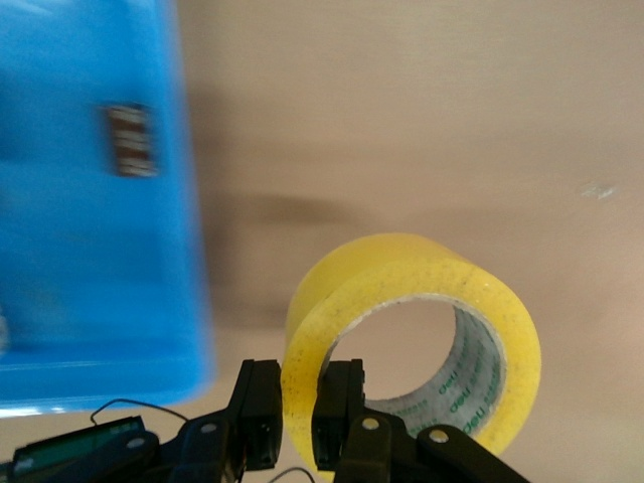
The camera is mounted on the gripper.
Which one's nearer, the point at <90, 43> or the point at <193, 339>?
The point at <90, 43>.
